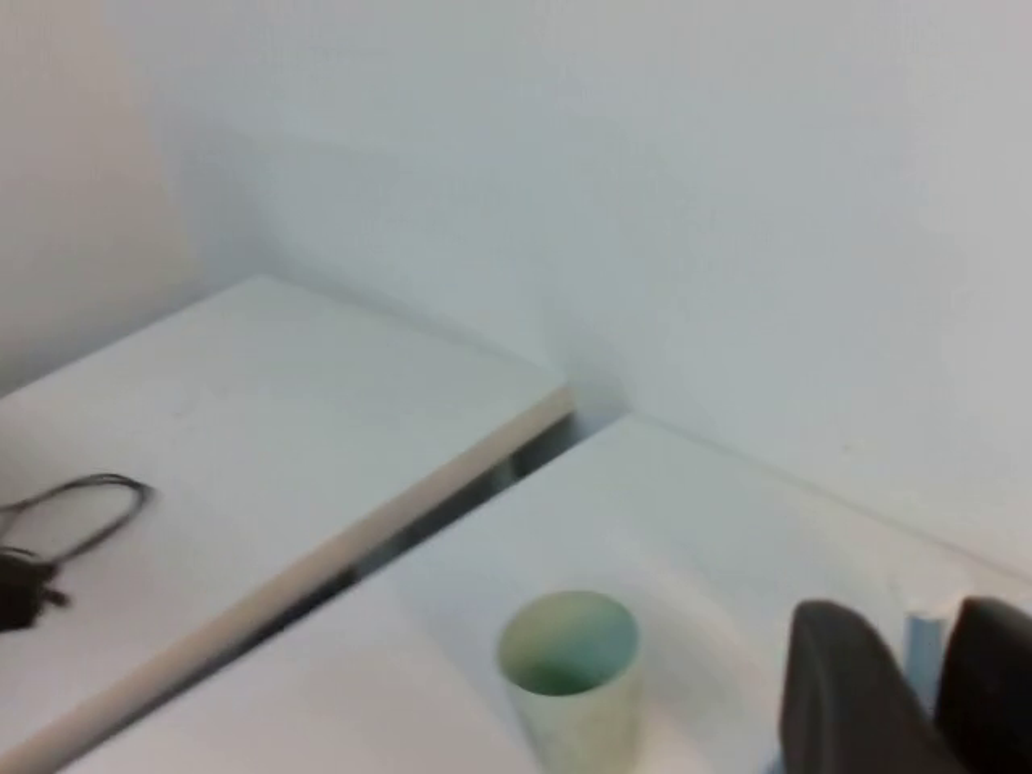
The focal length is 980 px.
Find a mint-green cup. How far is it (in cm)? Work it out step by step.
Location: (568, 649)
Edge pixels: (507, 682), (640, 682)
Span in pixels = 640 - 507 = 133 px
Real span: about 7.0 cm
Depth = focal length * real span / span in pixels = 980 * 7.0 / 133 = 51.6 cm
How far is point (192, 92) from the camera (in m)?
1.27
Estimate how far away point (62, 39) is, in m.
1.25
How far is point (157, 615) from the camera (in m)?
0.76
